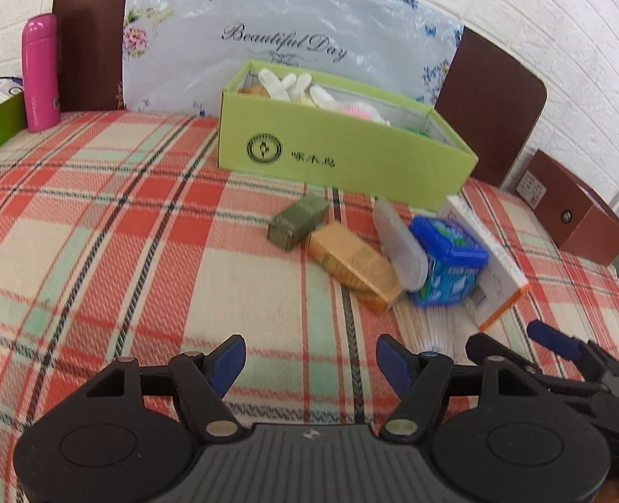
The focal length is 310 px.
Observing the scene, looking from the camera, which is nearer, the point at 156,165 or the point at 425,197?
the point at 156,165

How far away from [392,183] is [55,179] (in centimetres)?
37.7

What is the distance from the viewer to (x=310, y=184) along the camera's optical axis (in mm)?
321

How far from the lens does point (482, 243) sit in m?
0.23

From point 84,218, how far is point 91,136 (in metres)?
0.18

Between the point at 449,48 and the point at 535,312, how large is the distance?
1.250 ft

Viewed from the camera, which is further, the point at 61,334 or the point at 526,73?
the point at 526,73

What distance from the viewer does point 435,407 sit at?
6.6cm

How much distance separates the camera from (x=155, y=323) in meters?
0.18

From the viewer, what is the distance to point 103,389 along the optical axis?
7.1 centimetres

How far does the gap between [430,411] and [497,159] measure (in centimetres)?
55.5

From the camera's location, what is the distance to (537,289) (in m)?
0.31

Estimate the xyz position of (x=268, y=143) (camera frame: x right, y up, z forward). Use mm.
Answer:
(-40, 107, 285)

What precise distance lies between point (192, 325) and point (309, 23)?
0.39 meters

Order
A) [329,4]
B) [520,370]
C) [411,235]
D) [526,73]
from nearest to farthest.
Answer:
[520,370] < [411,235] < [329,4] < [526,73]

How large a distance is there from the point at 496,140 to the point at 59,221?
0.63 meters

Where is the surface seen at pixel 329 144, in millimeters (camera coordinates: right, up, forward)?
(19, 106, 286)

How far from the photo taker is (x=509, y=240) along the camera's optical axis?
1.212ft

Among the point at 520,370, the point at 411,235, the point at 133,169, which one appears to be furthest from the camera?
the point at 133,169

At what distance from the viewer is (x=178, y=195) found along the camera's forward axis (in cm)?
26.2

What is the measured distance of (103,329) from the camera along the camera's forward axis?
0.532 ft

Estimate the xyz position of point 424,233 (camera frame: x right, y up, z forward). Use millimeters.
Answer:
(87, 14, 219)
